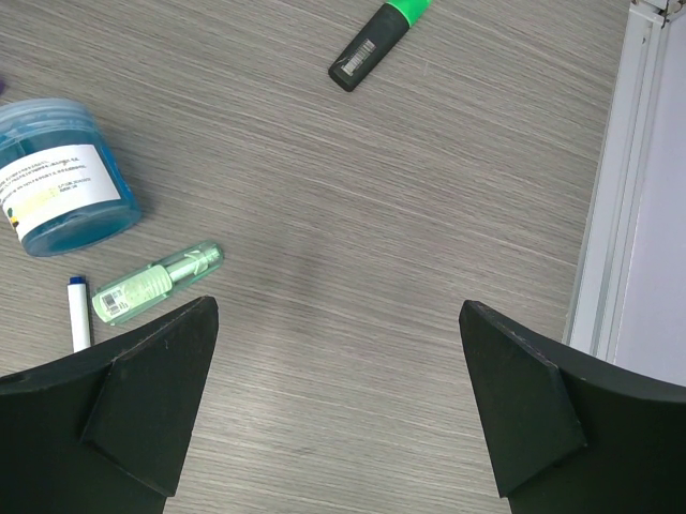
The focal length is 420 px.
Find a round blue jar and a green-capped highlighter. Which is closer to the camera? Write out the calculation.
Round blue jar: pixel (68, 198), depth ≈ 22.4 cm
Green-capped highlighter: pixel (393, 21), depth ≈ 32.4 cm
Depths: 22.4 < 32.4
Closer: round blue jar
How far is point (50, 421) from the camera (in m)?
0.07
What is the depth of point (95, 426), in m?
0.08
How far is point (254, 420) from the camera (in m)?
0.29
